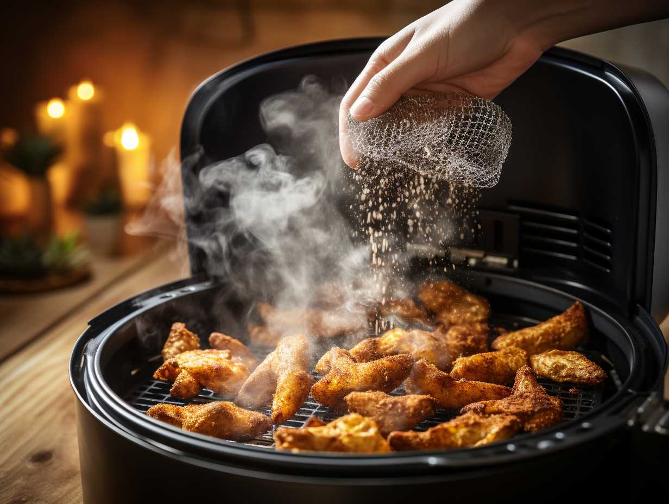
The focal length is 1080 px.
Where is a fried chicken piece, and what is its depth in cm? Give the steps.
Location: (458, 433)
Endpoints: (389, 443), (521, 423)
Apparent size = sqrt((521 - 389)^2 + (443 - 423)^2) = 134 px
Actual size: about 7.6 cm
Depth = focal length * actual size / apparent size = 1080 * 7.6 / 134 = 61.3 cm
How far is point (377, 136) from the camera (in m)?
0.723
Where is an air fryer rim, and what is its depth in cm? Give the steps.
Location: (348, 461)
Endpoints: (75, 389), (620, 417)
Apparent size = sqrt((620 - 75)^2 + (417 - 389)^2) = 546 px
Actual size: about 29.4 cm
Depth = focal length * actual size / apparent size = 1080 * 29.4 / 546 = 58.2 cm
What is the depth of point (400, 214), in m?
0.793
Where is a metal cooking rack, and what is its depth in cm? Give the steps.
Location: (308, 409)
Endpoints: (127, 399), (599, 403)
Apparent size = sqrt((599 - 127)^2 + (403 - 399)^2) = 472 px
Actual size: about 30.9 cm
Depth = focal length * actual size / apparent size = 1080 * 30.9 / 472 = 70.7 cm
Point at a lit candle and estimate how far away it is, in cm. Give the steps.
Location: (132, 163)
Endpoints: (126, 123), (139, 206)
Apparent size = sqrt((139 - 126)^2 + (206 - 123)^2) = 84 px
Actual size: about 10.4 cm
Depth = focal length * actual size / apparent size = 1080 * 10.4 / 84 = 133.7 cm
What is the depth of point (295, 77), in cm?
84.3
